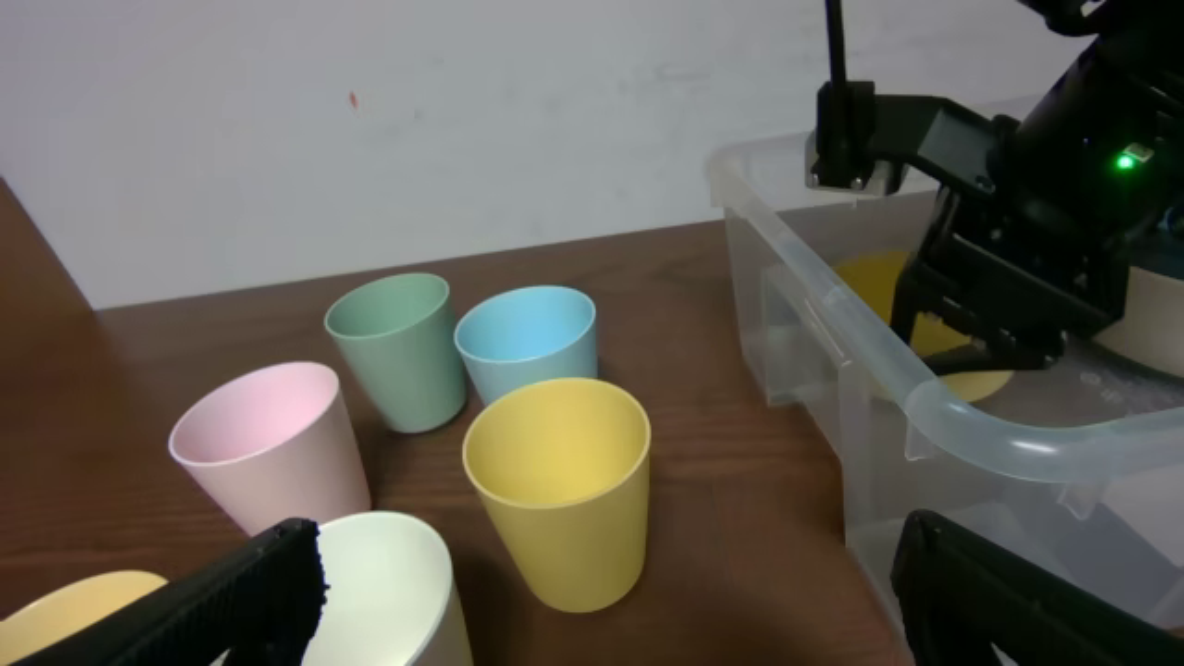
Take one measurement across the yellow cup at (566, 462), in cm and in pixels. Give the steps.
Actual span ≈ 10.0 cm
Opposite edges: (527, 386), (631, 587)
Span in the image = √((631 − 527)² + (587 − 386)²) = 226 px
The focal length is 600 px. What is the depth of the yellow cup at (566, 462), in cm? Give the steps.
Depth = focal length × actual span ÷ span in the image = 600 × 10.0 ÷ 226 = 26.5 cm
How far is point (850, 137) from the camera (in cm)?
24.0
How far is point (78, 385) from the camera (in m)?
0.498
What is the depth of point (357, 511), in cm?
32.0
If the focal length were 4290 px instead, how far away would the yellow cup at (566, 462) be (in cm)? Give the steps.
Depth = focal length × actual span ÷ span in the image = 4290 × 10.0 ÷ 226 = 189.8 cm
